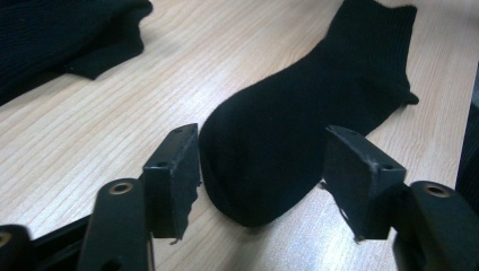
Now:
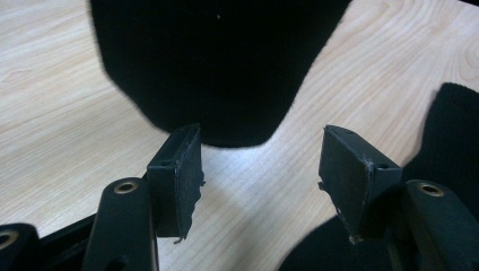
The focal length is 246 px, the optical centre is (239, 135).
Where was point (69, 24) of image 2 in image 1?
out of view
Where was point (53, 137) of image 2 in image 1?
out of view
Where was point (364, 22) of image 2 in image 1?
out of view
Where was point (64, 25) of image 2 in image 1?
out of view
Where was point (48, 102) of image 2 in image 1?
out of view
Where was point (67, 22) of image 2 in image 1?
out of view
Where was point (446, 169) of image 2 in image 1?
[343, 51]
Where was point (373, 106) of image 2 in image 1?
[292, 12]
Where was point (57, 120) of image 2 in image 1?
out of view
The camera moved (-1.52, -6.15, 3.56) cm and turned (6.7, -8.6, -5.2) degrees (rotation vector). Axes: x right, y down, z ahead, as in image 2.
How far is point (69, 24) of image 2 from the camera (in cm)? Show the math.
Match in image 1: out of view, so can't triangulate
Estimated depth ≈ 26.7 cm
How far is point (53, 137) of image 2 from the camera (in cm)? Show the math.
Match in image 1: out of view, so can't triangulate
Estimated depth ≈ 17.3 cm
